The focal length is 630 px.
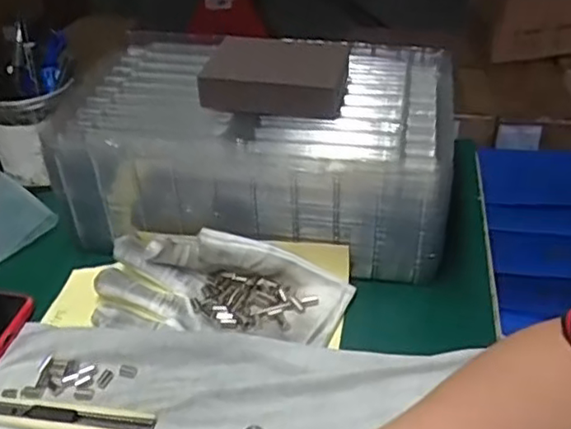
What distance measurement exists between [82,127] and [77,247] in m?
0.10

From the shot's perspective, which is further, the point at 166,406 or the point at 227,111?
the point at 227,111

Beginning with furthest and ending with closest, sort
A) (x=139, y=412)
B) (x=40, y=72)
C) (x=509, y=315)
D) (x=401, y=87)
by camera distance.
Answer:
(x=509, y=315), (x=40, y=72), (x=401, y=87), (x=139, y=412)

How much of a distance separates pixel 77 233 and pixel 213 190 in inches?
4.76

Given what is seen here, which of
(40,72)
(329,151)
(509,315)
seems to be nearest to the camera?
(329,151)

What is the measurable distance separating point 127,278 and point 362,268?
16.5cm

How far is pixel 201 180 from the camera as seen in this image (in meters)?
0.42

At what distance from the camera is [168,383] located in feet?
1.26

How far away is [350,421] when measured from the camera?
36.3 centimetres

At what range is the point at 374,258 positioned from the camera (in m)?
0.44

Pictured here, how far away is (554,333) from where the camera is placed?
0.33 meters

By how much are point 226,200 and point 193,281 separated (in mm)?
66

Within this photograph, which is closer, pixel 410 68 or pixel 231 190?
pixel 231 190

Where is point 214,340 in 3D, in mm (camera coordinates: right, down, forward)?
(-44, 78, 394)

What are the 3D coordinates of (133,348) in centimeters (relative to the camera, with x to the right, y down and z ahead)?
(-9.6, 8.5, 39.8)

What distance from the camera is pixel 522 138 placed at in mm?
1455

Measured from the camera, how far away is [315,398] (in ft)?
1.21

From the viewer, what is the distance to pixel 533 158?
1263 mm

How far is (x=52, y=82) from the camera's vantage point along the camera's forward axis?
20.69 inches

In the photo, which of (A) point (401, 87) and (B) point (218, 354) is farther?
(A) point (401, 87)

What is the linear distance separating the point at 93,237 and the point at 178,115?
11.2 cm

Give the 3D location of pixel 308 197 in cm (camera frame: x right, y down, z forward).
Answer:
(1.5, -1.1, 41.3)

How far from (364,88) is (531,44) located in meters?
1.29
